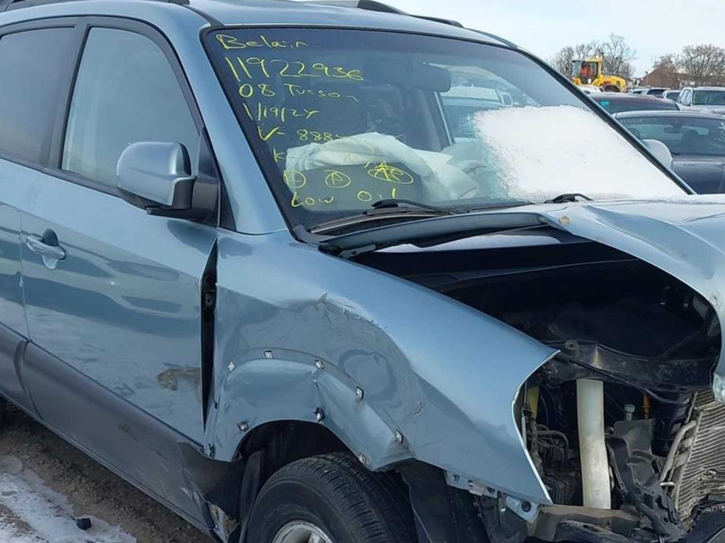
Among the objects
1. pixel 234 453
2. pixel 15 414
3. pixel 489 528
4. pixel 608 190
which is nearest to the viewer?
pixel 489 528

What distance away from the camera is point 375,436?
2.42m

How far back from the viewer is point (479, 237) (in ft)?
8.94

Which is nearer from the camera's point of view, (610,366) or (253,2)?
(610,366)

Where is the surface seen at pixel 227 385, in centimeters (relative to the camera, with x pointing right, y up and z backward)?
(-37, -32, -295)

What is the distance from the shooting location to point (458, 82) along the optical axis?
12.5 ft

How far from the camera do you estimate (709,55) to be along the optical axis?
66522mm

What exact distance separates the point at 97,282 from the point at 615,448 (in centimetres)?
188

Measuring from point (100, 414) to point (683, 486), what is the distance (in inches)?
78.5

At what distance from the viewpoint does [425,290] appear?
8.17 ft

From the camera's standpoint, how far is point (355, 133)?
130 inches

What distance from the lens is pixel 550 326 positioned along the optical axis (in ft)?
8.53

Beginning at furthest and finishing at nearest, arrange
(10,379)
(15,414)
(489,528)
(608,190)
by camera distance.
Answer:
(15,414)
(10,379)
(608,190)
(489,528)

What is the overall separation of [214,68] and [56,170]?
3.13ft

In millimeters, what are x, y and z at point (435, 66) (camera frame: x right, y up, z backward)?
(257, 711, -3754)

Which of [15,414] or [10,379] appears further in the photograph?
[15,414]

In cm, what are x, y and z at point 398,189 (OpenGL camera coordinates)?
(11, 24, -318)

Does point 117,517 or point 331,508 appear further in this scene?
point 117,517

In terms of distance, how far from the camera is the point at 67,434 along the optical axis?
3.99 m

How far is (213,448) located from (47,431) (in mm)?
2786

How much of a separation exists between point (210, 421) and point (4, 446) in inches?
104

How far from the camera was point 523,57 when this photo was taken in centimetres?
420

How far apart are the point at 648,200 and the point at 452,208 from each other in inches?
22.8
